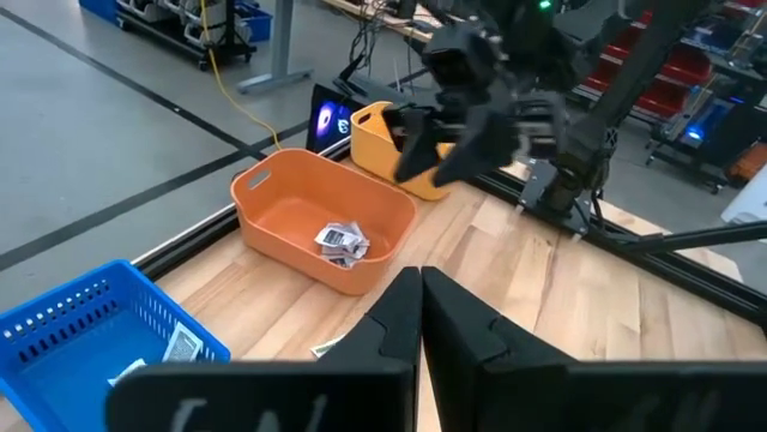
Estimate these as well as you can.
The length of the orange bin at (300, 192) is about 21.6cm.
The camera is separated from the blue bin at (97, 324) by 35.3cm.
